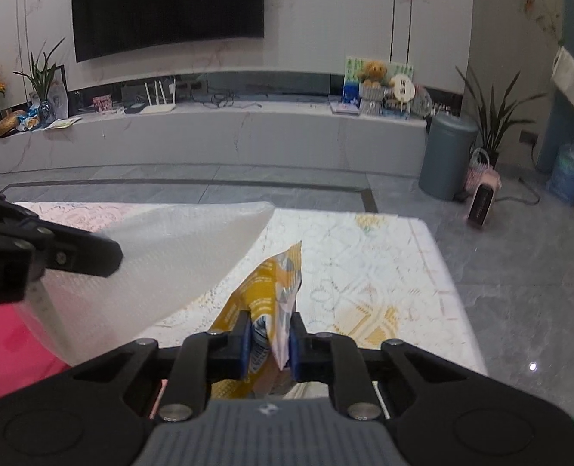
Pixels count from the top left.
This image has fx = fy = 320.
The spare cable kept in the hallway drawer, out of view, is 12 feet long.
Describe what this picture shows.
A black gripper is at a yellow packet over a pale, marble-patterned surface, with a long white cabinet, potted plants and a dark screen in the room behind.
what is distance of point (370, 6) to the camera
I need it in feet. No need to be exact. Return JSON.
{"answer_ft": 4}
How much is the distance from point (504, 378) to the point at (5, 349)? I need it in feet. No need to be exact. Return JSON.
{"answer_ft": 3}
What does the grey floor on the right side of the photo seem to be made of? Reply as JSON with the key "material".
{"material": "tile or polished stone"}
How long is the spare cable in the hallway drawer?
The spare cable is 12 feet long.
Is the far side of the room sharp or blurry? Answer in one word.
Blurry
